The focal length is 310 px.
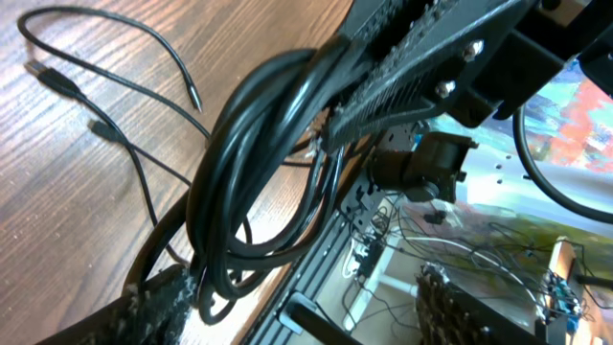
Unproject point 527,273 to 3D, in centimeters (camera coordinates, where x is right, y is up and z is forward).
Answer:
(86.2, -39.5, 120.9)

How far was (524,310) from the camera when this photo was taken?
118.7cm

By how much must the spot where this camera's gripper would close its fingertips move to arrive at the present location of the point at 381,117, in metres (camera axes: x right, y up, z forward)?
(0.030, 0.055, 0.026)

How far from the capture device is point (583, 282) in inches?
51.49

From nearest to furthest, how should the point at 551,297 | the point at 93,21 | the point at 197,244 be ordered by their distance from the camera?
the point at 197,244, the point at 93,21, the point at 551,297

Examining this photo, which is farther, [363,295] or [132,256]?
[363,295]

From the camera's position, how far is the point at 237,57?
0.383 meters

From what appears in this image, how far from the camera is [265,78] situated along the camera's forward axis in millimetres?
89

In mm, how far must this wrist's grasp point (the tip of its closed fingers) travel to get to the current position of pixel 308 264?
359

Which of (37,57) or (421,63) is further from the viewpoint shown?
(37,57)

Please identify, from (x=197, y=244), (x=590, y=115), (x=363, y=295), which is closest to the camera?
(x=197, y=244)

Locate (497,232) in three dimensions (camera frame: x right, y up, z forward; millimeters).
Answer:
(902, -282, 1466)

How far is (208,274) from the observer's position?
0.329 feet

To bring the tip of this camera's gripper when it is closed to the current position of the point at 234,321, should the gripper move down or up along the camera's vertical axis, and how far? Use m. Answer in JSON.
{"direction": "down", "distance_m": 0.157}

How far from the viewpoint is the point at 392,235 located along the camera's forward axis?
1.795 metres

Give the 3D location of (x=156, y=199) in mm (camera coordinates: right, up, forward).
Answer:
(-164, -29, 337)

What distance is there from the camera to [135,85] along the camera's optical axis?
31.9 centimetres

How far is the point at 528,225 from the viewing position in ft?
4.340

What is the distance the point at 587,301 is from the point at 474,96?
178.5 cm

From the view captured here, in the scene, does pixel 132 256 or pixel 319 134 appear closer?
pixel 319 134

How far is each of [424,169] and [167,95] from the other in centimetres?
31.5

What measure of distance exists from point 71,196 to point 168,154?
0.096 meters

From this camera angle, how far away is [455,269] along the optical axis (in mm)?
1477

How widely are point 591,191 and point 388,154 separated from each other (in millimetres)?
232

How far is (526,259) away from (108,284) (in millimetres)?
1478

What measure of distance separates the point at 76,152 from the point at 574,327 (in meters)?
1.692

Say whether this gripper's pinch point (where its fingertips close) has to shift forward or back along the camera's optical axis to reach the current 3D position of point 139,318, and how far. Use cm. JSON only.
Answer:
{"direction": "back", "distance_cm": 2.7}
